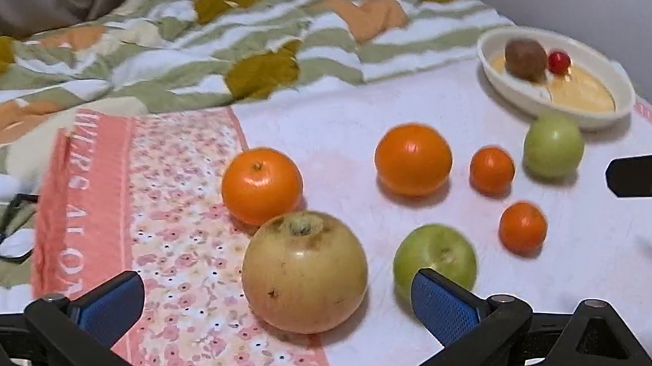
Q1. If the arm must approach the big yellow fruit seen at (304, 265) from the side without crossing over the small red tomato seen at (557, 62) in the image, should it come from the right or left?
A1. Left.

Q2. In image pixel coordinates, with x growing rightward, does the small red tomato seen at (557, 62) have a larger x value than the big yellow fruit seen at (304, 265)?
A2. Yes.

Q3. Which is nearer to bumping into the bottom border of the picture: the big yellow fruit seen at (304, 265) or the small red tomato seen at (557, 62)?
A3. The big yellow fruit.

